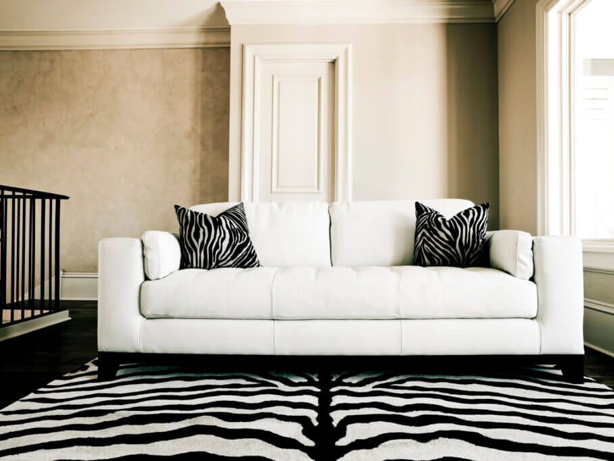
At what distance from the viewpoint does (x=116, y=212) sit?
4.16 meters

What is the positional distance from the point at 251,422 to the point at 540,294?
1.22 m

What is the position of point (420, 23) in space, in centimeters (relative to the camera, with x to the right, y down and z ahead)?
(102, -185, 357)

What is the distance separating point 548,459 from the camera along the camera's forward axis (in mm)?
1032

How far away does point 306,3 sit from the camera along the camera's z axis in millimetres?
3551

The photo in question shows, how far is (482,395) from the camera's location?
1.47m

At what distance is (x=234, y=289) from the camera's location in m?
1.67

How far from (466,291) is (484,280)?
0.10 metres

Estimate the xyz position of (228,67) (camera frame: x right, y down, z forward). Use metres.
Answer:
(-0.79, -1.65, 4.10)

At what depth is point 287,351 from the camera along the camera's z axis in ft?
5.37

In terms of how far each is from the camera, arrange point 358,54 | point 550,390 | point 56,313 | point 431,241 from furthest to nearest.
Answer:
1. point 358,54
2. point 56,313
3. point 431,241
4. point 550,390

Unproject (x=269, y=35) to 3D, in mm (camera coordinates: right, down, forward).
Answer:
(-336, -1745, 3616)

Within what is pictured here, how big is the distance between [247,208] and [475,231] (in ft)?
4.13

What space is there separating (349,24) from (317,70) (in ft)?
1.63

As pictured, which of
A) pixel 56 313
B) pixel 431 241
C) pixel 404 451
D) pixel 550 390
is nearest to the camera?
pixel 404 451

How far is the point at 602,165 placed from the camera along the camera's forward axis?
2.52 meters

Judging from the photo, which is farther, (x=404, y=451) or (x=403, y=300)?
(x=403, y=300)

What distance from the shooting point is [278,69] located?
3623 mm

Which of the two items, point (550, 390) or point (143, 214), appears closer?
point (550, 390)

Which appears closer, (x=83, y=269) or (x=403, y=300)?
(x=403, y=300)

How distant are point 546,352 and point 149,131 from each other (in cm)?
391

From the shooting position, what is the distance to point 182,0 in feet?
11.9

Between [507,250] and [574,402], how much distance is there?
2.01 feet
